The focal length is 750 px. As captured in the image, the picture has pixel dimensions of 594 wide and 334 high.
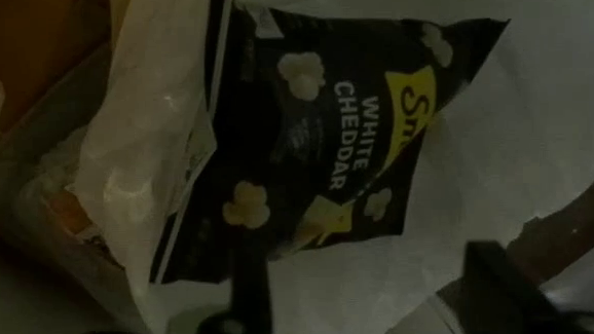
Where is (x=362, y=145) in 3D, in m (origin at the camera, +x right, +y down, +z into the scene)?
(0.025, -0.008, 0.303)

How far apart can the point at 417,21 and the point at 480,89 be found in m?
0.048

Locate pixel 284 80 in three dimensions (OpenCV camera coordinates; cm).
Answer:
(-0.5, -3.1, 27.6)

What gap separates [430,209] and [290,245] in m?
0.087

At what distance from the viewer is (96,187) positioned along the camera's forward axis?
0.287 meters

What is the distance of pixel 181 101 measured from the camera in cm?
26.3

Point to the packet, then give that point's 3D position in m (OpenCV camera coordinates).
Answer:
[320,131], at (0.008, -0.013, 0.286)

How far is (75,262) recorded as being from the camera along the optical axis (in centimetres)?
56.8

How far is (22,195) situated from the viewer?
0.551m

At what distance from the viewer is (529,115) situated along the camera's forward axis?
34.4cm

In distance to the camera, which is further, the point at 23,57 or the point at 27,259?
the point at 27,259

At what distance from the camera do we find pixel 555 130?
34.9 centimetres

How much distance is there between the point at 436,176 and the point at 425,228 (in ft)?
0.089

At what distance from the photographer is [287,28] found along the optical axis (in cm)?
27.8

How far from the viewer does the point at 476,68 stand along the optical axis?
1.072ft

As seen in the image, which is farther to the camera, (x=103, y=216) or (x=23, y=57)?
(x=23, y=57)

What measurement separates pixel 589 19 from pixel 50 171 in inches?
15.65

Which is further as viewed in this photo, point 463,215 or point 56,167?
point 56,167
